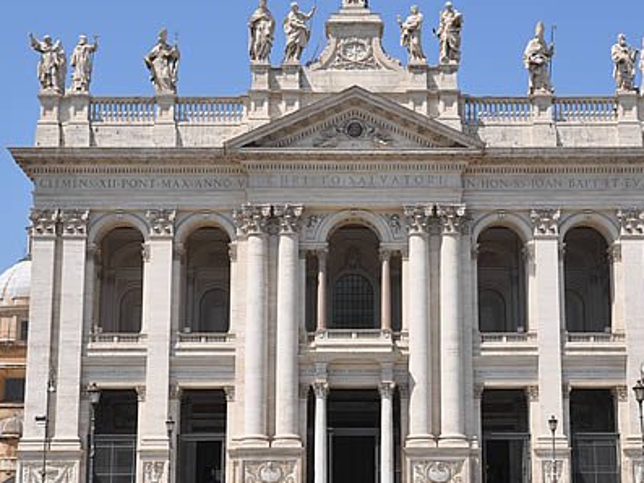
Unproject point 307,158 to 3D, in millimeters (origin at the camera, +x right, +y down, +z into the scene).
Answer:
(-704, -4050, 61033)

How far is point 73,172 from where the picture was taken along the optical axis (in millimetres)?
62734

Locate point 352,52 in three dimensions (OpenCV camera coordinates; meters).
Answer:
(1.57, -9.59, 63.91)

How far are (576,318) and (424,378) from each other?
1201 centimetres

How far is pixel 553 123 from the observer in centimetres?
6242

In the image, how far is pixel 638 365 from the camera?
59777 millimetres

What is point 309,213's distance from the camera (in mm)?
61397

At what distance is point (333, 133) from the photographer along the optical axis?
61477 millimetres

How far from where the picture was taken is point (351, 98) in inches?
2388

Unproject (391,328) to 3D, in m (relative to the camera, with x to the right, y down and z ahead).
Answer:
(3.48, 4.33, 62.61)

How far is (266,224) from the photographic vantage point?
201ft

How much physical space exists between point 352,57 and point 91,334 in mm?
19021

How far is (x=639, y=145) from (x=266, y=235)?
19.0 m

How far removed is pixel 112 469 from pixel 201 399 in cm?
564

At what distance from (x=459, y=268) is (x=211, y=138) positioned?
14.0 metres

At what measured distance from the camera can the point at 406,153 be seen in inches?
2384

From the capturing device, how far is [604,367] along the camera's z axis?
6036 cm

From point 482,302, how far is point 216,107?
17781mm
